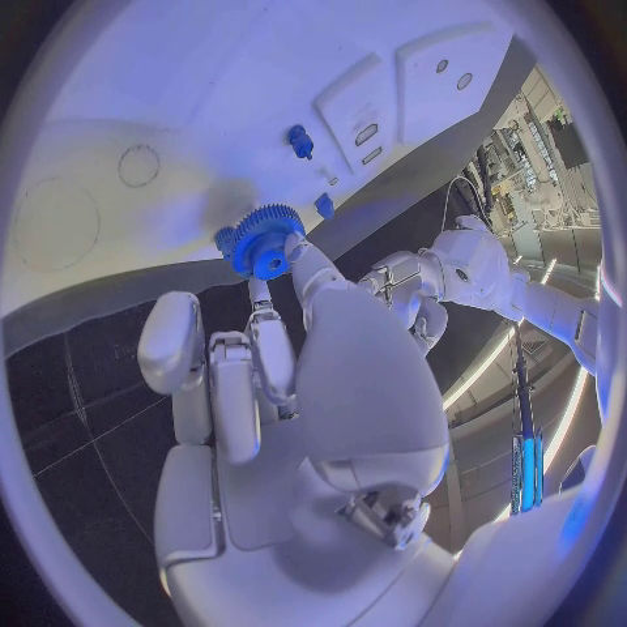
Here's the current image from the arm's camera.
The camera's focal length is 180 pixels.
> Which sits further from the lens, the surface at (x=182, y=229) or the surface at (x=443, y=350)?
surface at (x=443, y=350)
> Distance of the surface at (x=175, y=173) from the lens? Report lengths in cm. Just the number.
7.6
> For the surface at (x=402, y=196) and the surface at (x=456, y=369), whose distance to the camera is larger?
surface at (x=456, y=369)
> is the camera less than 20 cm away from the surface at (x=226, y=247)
Yes.
